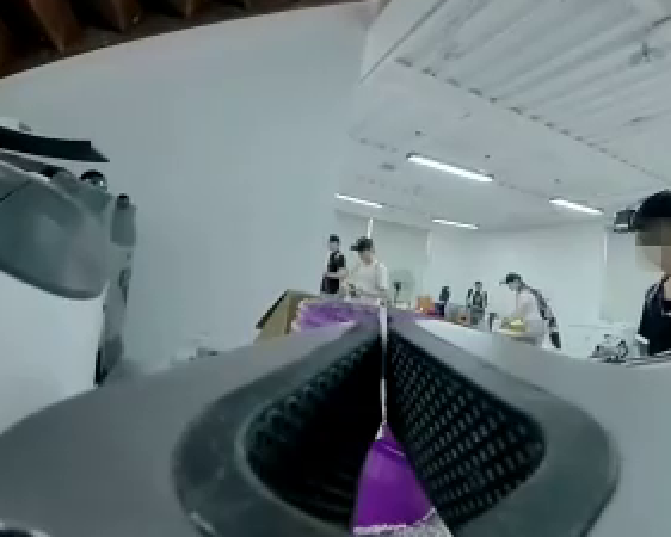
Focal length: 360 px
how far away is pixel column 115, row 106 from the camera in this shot 4.2 ft
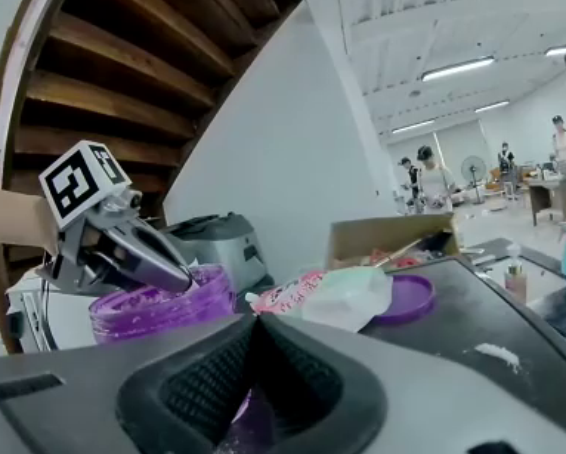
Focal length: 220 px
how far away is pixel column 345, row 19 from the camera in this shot 4.4 ft
